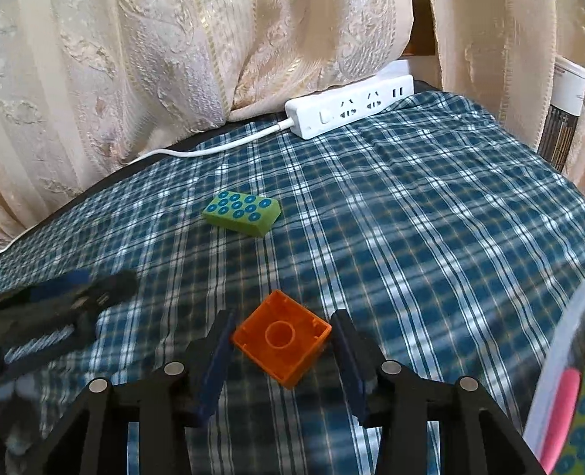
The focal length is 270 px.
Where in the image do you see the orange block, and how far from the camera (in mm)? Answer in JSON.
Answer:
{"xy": [282, 338], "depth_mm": 109}

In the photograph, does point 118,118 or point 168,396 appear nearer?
point 168,396

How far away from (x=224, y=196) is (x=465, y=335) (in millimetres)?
210

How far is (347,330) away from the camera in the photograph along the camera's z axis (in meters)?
0.099

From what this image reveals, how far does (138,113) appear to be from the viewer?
30.5 centimetres

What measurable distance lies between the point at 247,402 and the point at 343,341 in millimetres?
72

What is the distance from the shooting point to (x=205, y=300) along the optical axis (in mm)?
176

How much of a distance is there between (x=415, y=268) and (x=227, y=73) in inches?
11.81

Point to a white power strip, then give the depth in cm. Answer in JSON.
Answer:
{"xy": [349, 108], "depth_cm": 29.1}

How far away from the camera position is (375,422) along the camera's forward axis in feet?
0.206

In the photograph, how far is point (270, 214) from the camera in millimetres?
207

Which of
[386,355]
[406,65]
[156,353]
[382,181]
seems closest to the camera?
[386,355]

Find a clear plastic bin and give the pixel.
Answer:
(580, 302)

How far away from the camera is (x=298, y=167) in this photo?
0.850ft

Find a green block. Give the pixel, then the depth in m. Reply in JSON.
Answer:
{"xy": [242, 214], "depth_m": 0.206}

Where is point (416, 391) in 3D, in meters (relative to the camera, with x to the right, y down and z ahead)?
(0.037, 0.044, 0.063)

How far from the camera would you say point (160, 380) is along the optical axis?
6.8 centimetres

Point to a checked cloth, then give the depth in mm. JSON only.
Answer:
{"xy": [436, 211], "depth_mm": 182}

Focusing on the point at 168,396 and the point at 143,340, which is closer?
the point at 168,396

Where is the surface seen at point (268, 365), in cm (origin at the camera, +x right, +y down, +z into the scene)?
(-1.0, 5.2, 10.1)

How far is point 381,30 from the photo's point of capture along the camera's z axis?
0.697 feet

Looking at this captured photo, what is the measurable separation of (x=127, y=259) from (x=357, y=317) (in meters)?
0.216
